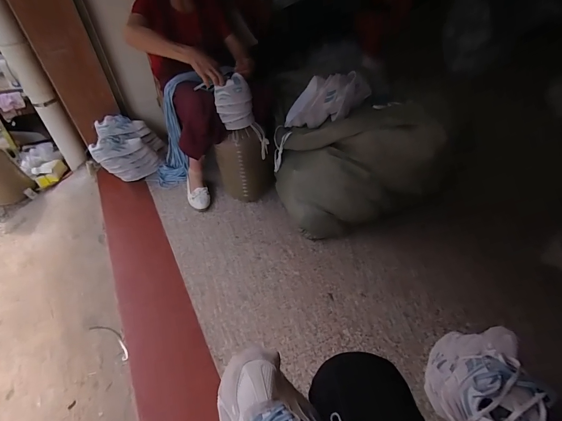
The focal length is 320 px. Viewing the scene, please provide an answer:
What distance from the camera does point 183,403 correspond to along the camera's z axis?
2.775 feet

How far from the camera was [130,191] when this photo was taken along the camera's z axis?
1456 millimetres

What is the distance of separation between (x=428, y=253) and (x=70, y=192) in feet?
5.27

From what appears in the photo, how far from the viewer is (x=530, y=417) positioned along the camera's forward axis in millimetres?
541

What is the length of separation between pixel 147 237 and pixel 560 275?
1427mm

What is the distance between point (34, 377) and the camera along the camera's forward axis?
37.83 inches

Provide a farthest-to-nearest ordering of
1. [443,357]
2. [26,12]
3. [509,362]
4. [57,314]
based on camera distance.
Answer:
1. [26,12]
2. [57,314]
3. [443,357]
4. [509,362]

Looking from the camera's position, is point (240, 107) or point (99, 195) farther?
point (99, 195)

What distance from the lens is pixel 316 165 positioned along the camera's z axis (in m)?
1.11

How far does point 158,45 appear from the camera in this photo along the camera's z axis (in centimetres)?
104.1

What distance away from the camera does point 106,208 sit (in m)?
1.39

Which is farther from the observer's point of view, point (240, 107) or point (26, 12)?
point (26, 12)

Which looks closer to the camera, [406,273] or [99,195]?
[406,273]

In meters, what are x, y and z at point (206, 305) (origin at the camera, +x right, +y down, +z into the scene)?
(-0.237, 0.304, 1.036)

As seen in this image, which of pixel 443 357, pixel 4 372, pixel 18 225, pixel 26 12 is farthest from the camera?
pixel 18 225

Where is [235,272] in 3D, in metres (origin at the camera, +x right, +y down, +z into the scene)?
(-0.158, 0.215, 1.124)

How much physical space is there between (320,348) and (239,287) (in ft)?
1.07

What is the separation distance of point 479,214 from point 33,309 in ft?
5.75

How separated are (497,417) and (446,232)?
618 millimetres

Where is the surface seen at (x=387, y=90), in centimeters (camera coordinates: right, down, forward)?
(41.6, -47.0, 126.2)

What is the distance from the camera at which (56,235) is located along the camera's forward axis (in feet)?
4.46

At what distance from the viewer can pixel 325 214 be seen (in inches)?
45.76

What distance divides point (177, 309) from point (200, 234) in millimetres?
321
